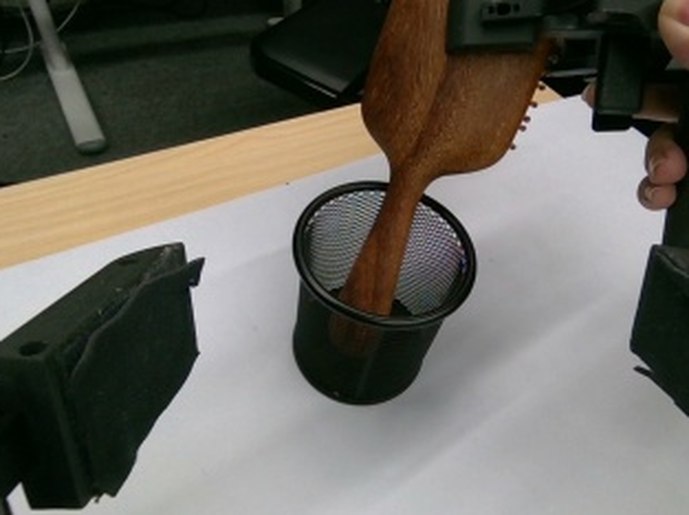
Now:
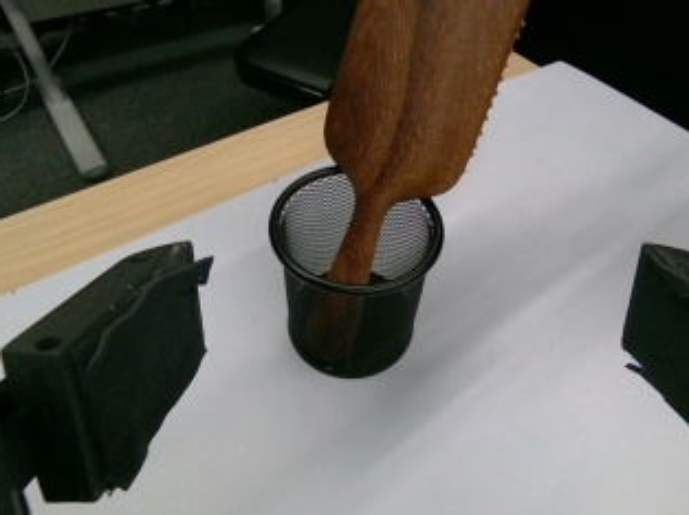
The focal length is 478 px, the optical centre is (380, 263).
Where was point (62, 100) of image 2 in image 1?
[65, 67]
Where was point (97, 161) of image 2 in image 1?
[95, 135]
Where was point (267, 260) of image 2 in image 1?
[275, 269]
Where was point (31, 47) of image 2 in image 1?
[40, 9]
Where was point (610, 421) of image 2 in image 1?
[618, 478]
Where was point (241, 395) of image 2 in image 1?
[234, 412]
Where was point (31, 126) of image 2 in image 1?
[30, 90]
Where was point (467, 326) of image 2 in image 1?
[477, 361]
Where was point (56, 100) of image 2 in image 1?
[59, 66]
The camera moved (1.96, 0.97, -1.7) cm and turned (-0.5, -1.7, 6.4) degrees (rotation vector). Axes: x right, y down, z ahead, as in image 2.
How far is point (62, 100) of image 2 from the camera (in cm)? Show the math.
Same point in image 1: (65, 67)
Lens distortion: small
Without the rotation = (65, 67) rotated by (0.5, 1.7, -6.4) degrees = (64, 101)
Disparity in x = 64 − 62 = 2 px, too small to triangulate
Estimated depth ≈ 141.1 cm
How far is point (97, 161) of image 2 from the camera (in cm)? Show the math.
Same point in image 1: (95, 135)
Lens distortion: small
Without the rotation = (95, 135) rotated by (0.5, 1.7, -6.4) degrees = (101, 164)
Disparity in x = 101 − 97 = 4 px, too small to triangulate
Estimated depth ≈ 126.6 cm
